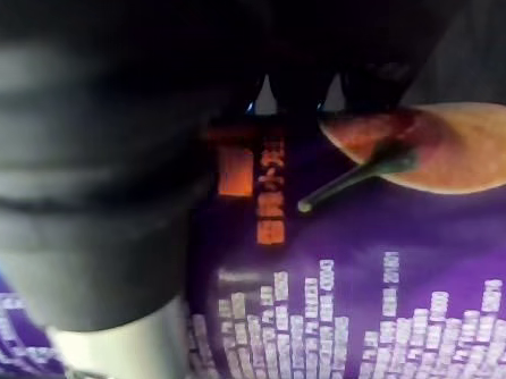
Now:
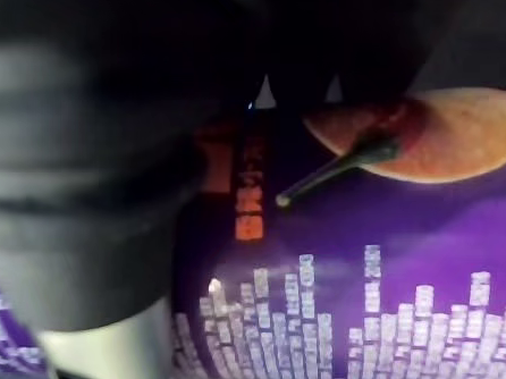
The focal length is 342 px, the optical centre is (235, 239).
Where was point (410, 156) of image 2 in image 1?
moved
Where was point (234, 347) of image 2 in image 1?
moved
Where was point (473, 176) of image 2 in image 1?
moved
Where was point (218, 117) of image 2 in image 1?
on the gripper
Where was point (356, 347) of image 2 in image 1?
moved
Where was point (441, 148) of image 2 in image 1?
moved
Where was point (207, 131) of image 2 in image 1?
on the gripper
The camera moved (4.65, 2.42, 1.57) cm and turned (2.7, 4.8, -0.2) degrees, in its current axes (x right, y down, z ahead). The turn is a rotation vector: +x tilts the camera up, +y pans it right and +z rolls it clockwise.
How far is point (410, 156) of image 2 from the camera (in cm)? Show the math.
Same point in image 1: it moved, so can't triangulate
Depth by eye ≈ 6.5 cm
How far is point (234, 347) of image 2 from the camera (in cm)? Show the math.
Same point in image 1: it moved, so can't triangulate
Depth by eye ≈ 7.2 cm
